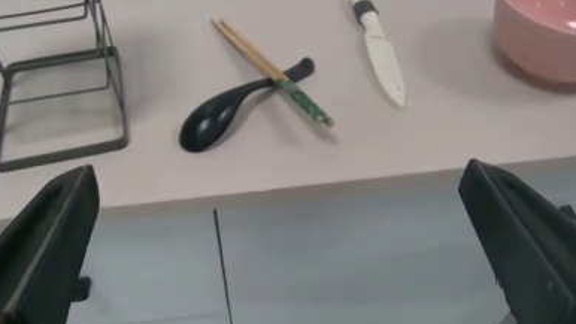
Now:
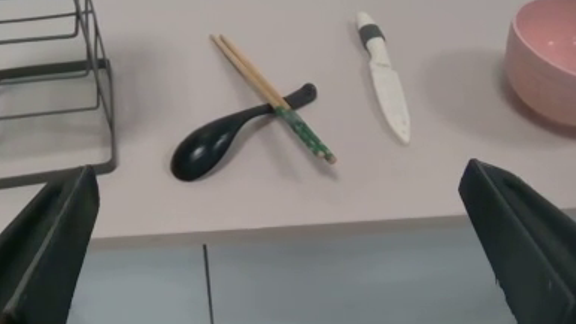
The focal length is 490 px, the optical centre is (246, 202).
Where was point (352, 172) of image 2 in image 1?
[352, 135]
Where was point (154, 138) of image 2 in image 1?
[162, 114]
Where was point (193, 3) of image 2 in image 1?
out of view
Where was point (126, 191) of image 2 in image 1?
[138, 164]
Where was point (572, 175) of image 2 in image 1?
[563, 127]
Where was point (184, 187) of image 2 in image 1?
[192, 157]
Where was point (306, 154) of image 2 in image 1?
[306, 121]
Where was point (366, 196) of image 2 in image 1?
[364, 156]
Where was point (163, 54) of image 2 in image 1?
[166, 39]
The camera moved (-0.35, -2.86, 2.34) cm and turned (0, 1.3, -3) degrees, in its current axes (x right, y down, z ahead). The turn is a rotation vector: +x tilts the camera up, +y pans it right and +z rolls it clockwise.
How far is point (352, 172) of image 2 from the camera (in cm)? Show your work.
In image 1: (352, 135)
Lens distortion: small
Corrected for the turn = (352, 135) rotated by (0, -1.3, 3) degrees = (344, 141)
Parallax in y = 141 - 172 = -31 px
Pixels from centre = 141 - 202 = -61 px
Depth = (focal length · move down - pixels from centre · move ahead) / parallax = (490 · (-2.86) - (-61) · 2.34) / (-31) = (-1401.4 - (-142.74)) / (-31) = -1258.66 / (-31) = 40.6 cm
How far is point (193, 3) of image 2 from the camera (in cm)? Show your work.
In image 1: out of view, so can't triangulate
Depth ≈ 58.1 cm
